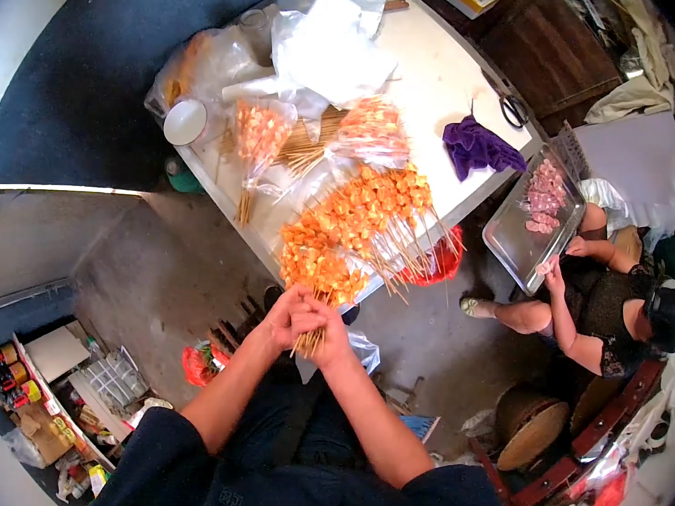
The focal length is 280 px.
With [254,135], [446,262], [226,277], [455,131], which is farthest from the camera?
[226,277]

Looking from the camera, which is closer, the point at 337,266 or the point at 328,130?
the point at 337,266

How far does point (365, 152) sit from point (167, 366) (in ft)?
4.448

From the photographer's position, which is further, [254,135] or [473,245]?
[473,245]

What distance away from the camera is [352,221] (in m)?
0.591

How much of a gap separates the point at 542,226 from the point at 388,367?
0.873 metres

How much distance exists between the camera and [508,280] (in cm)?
112.8

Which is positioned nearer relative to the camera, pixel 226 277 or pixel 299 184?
pixel 299 184

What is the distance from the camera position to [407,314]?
3.809ft

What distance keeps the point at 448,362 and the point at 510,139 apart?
0.989 meters

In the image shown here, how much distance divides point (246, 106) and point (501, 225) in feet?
2.646

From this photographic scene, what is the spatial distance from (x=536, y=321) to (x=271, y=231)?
88.5cm

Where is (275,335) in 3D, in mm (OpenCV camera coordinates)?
(-97, 132, 422)

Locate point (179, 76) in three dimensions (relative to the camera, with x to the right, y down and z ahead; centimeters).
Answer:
(-39.4, -46.2, 52.1)

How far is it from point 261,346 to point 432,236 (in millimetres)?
463

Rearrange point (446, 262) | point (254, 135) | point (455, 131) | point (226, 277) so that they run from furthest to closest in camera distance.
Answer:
point (226, 277), point (446, 262), point (455, 131), point (254, 135)

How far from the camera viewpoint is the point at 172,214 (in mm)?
1084

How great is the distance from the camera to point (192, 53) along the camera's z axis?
0.512m

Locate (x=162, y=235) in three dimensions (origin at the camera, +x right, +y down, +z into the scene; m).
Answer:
(-0.795, -0.089, 1.088)

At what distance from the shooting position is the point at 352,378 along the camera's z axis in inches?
14.27

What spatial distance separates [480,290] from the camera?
115.8cm

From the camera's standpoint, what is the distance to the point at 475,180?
623 millimetres

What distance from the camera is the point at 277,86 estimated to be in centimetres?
55.1
